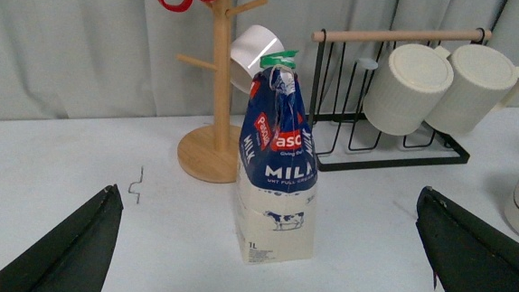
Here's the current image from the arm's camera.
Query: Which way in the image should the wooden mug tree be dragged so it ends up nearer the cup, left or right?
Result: Right
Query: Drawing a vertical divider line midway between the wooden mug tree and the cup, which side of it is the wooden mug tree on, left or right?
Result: Left
